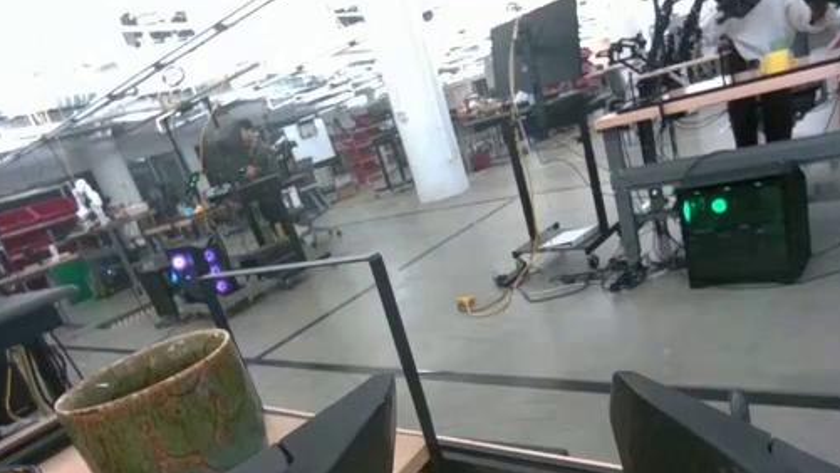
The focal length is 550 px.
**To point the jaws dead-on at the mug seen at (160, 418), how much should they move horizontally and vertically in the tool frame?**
168 mm to the left and 108 mm down

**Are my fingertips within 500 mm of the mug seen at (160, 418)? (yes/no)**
yes

